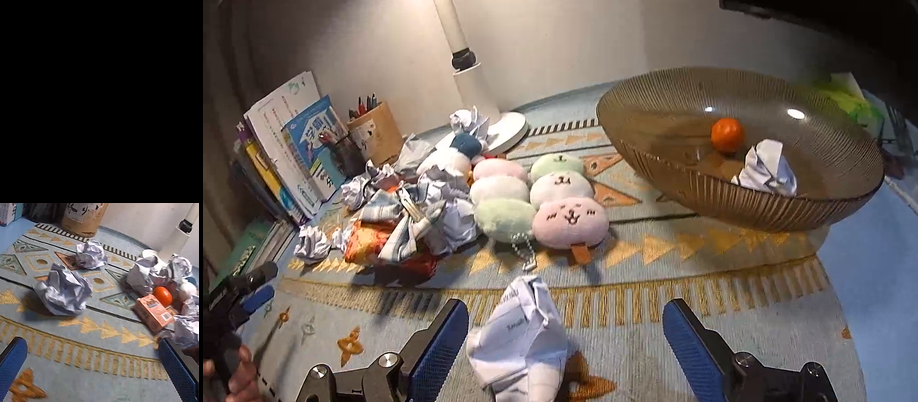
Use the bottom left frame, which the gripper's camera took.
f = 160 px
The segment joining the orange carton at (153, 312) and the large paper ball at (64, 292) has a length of 13.4 centimeters.
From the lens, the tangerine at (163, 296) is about 25.5 centimeters away.
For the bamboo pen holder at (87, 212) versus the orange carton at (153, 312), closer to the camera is the orange carton.
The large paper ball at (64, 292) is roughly 5.6 centimeters across.
